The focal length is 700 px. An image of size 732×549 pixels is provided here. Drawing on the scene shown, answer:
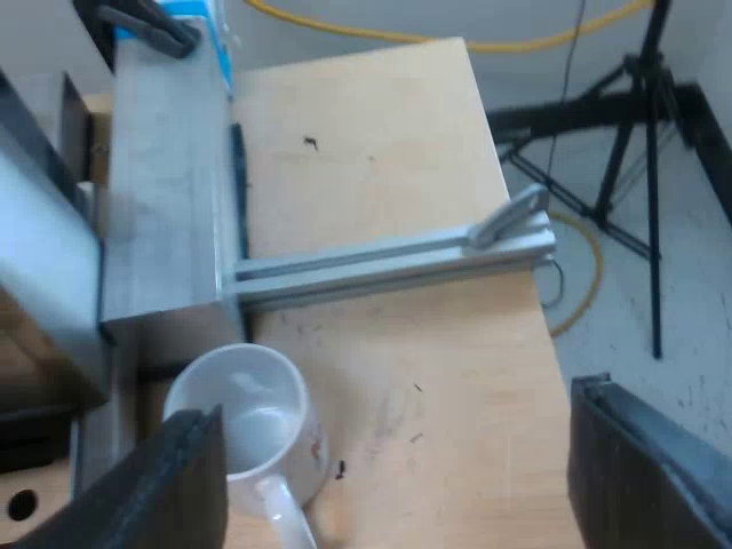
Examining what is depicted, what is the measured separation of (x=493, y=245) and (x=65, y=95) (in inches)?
15.31

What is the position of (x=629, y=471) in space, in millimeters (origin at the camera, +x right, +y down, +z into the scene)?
(33, 24, 93)

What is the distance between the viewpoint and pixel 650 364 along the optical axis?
125.9 centimetres

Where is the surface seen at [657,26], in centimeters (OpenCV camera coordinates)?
(40.2, -37.4, 101.1)

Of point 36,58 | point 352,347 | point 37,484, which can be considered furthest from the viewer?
point 36,58

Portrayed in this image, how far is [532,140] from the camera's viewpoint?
1546 mm

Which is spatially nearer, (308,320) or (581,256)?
(308,320)

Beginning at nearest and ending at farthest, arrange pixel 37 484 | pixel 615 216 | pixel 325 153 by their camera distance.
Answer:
pixel 37 484 < pixel 325 153 < pixel 615 216

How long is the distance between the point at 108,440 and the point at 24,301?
115 mm

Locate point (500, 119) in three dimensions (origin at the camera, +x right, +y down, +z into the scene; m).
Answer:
(0.263, -0.356, 1.487)

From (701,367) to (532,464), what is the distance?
918mm

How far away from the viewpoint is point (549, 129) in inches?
60.20

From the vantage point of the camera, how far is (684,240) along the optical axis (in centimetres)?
138.4

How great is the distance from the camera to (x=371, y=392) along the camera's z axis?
19.33 inches

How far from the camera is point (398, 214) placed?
0.57 metres

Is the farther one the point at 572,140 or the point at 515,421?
the point at 572,140

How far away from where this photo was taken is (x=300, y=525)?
37.5 centimetres

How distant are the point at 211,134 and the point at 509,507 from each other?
33.9 cm

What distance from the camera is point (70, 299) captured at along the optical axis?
419 millimetres

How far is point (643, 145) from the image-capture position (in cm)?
149.3

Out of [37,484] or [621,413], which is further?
[37,484]

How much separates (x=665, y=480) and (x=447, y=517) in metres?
0.38

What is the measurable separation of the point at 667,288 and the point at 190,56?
105.2 centimetres
